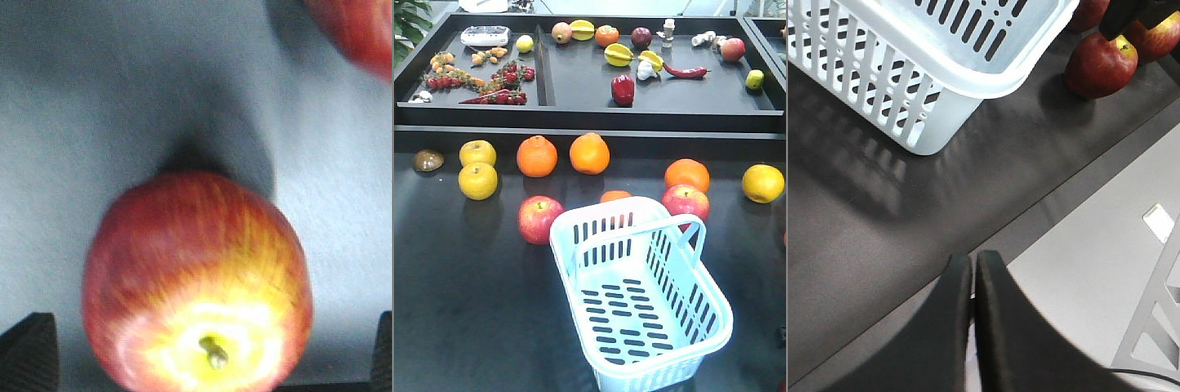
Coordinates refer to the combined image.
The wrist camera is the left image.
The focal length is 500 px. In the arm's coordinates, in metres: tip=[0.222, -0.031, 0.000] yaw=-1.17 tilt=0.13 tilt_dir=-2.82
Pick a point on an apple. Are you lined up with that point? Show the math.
Apple: pixel (187, 280)
Going straight down, the gripper lands at: (216, 305)
Offset right in the picture ≈ -0.008 m
Offset up in the picture ≈ 0.006 m
Picture right, in the arm's axes = (cos(yaw), sin(yaw)) = (cos(-1.17), sin(-1.17)) = (0.390, -0.921)
Picture up, in the arm's axes = (-sin(yaw), cos(yaw)) = (0.921, 0.390)
Move = offset right × picture right + offset up × picture up = -0.008 × (0.390, -0.921) + 0.006 × (0.921, 0.390) = (0.002, 0.010) m
Goal = tip + move = (0.222, -0.031) + (0.002, 0.010) = (0.224, -0.021) m
Length of the move = √(0.002² + 0.010²) = 0.010 m
Lined up (within 0.02 m)? 0.010 < 0.02, so yes
